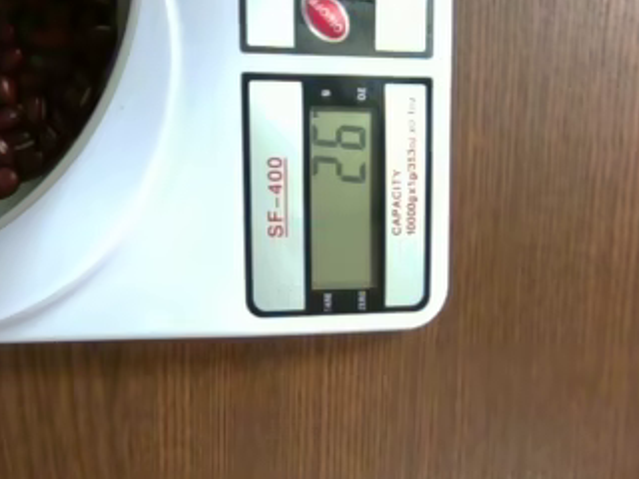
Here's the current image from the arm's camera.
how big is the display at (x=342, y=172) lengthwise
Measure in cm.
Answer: 5.2 cm
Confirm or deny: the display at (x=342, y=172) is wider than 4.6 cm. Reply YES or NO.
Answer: NO
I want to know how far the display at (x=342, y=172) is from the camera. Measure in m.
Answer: 0.189 m
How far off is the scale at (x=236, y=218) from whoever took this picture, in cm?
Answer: 18.5 cm
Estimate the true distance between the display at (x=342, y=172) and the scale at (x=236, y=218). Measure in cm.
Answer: 3.4 cm
